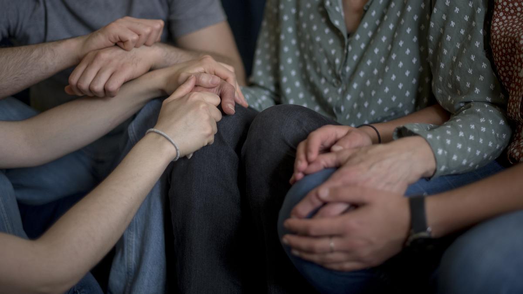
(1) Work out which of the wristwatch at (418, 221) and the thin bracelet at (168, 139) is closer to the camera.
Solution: the wristwatch
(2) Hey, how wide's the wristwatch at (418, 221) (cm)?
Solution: 1.9 cm
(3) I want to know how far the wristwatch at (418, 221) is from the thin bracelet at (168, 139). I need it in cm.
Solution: 36.9 cm
